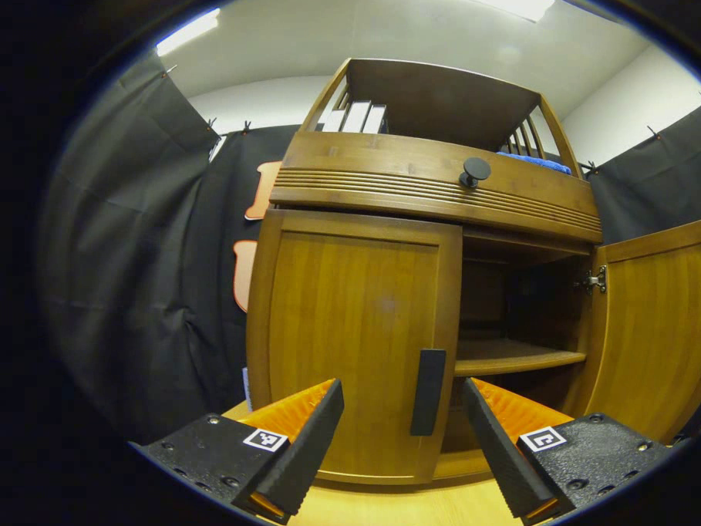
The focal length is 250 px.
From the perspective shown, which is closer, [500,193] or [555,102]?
[500,193]

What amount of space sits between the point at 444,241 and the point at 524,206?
0.460 ft

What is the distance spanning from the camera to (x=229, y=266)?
3.046ft

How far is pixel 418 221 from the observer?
0.301 metres

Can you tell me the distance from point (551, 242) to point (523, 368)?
0.229m

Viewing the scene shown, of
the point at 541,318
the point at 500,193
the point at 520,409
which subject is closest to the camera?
the point at 520,409

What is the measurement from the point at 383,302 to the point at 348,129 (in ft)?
1.266

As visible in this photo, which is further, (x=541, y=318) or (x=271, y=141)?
(x=271, y=141)

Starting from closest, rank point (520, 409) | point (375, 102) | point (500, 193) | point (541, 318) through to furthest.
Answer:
point (520, 409) → point (500, 193) → point (541, 318) → point (375, 102)

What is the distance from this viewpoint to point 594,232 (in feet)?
0.827

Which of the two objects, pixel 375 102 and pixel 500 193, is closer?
pixel 500 193

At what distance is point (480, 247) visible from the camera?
1.183ft

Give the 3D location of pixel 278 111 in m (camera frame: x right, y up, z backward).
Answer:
(-0.720, 1.471, -1.730)

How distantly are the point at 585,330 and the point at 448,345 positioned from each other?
26.9cm

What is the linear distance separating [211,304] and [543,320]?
3.637 ft

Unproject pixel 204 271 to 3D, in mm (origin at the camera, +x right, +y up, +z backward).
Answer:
(-613, -42, -900)

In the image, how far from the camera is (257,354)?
30.4 centimetres

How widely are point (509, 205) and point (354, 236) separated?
0.221 meters

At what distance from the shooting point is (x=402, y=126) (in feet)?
2.309

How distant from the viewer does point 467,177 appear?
28.9 cm

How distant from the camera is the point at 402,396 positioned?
282 mm

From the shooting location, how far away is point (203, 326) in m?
0.861

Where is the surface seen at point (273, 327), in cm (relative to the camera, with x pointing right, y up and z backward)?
(-10.5, -9.4, -30.6)
